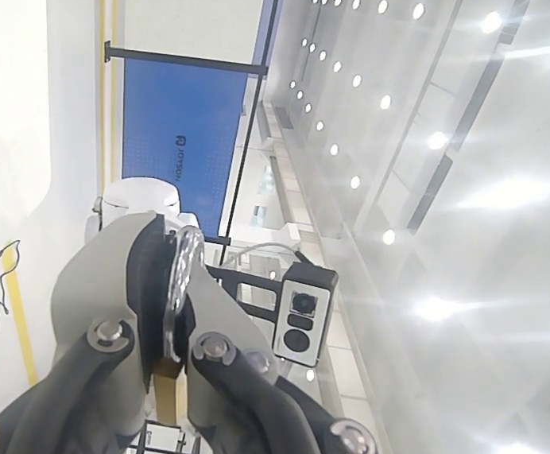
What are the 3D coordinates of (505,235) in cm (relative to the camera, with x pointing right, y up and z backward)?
(254.6, -11.4, -495.0)

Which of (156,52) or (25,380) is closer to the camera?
(25,380)

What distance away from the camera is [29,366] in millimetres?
1836

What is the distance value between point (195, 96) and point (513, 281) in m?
3.996

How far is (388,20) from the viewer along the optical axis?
7566 millimetres

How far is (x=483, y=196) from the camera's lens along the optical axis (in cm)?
532.0

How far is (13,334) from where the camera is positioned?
161.9cm

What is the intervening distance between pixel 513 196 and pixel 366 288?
2679 millimetres

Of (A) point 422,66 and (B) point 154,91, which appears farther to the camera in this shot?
(A) point 422,66

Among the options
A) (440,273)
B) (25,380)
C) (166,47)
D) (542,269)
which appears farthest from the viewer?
(440,273)

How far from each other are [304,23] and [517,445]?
27.326 ft

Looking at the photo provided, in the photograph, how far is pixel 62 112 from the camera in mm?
2156

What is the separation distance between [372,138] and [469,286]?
10.668 ft

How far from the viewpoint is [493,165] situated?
5254 mm

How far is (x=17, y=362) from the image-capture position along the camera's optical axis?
5.550 ft

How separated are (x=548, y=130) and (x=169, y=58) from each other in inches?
160.65

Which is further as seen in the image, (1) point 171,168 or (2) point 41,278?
(1) point 171,168

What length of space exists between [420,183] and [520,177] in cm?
150.5

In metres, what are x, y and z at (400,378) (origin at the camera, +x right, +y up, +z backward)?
(1.803, -2.206, -5.956)

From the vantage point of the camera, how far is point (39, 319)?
6.383ft

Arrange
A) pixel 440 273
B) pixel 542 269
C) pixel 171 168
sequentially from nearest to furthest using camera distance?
pixel 171 168 → pixel 542 269 → pixel 440 273

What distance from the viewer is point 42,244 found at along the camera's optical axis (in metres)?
1.961

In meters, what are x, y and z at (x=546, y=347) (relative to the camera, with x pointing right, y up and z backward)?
(2.672, -1.203, -4.324)
